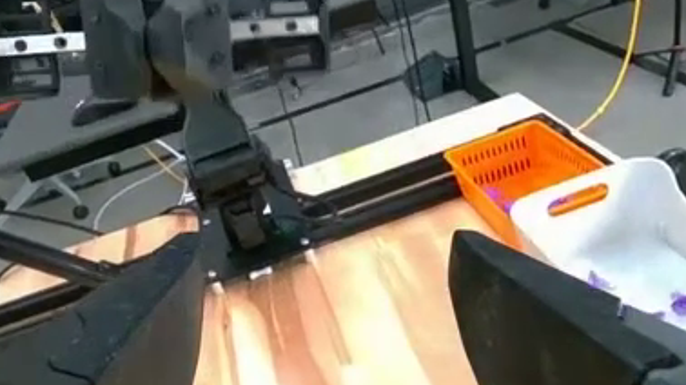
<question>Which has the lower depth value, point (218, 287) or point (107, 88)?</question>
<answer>point (107, 88)</answer>
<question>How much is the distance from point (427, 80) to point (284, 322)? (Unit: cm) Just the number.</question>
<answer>235.6</answer>
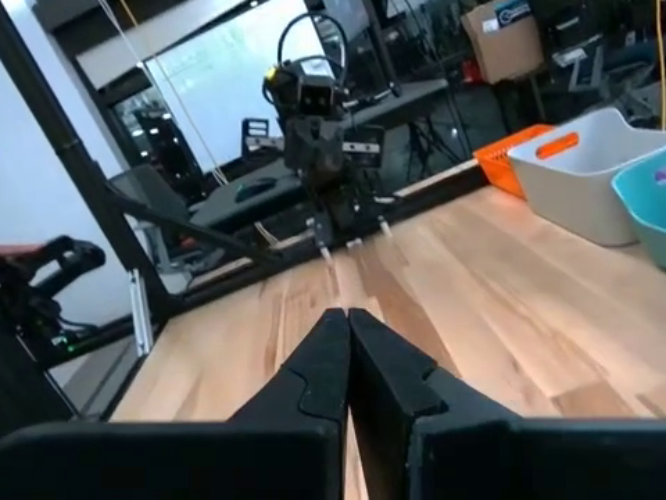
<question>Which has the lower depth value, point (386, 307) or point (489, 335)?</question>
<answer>point (489, 335)</answer>
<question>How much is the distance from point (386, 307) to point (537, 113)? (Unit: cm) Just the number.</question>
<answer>358.2</answer>
